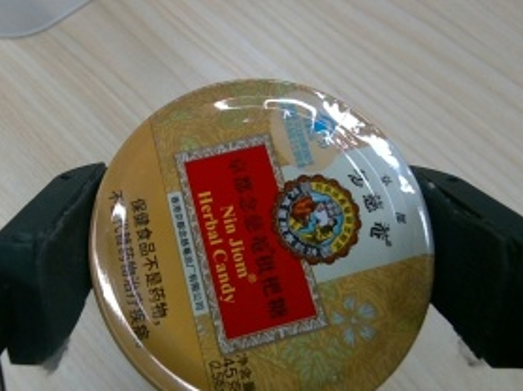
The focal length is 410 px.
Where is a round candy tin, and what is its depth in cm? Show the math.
Location: (260, 235)
Opposite edges: (93, 234), (429, 234)
Span in pixels = 429 - 93 = 336 px
Real span: about 6.3 cm
Distance from the camera = focal length * real span / span in pixels = 410 * 6.3 / 336 = 7.7 cm
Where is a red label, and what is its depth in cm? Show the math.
Location: (260, 286)
Opposite edges: (228, 153), (272, 328)
Span in pixels = sqrt((272 - 228)^2 + (328 - 153)^2) = 180 px
Real span: about 3.2 cm
Distance from the camera = focal length * real span / span in pixels = 410 * 3.2 / 180 = 7.3 cm
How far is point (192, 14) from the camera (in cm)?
19.8
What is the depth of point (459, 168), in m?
0.178
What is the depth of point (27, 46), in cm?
18.7
